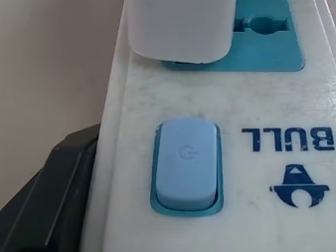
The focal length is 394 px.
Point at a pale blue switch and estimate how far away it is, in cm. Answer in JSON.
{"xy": [186, 165], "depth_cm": 7.4}
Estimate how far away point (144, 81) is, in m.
0.09
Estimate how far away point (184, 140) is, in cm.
7.8
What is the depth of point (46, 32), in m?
0.15
